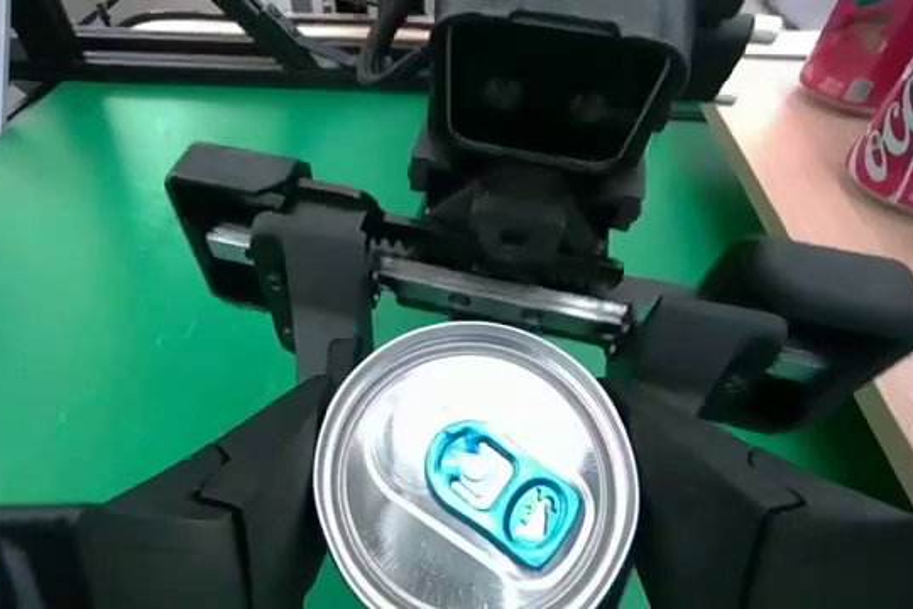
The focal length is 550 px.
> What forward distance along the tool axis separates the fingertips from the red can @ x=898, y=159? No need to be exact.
18 centimeters ahead.
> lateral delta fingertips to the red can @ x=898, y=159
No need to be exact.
Something like 22 centimeters right.
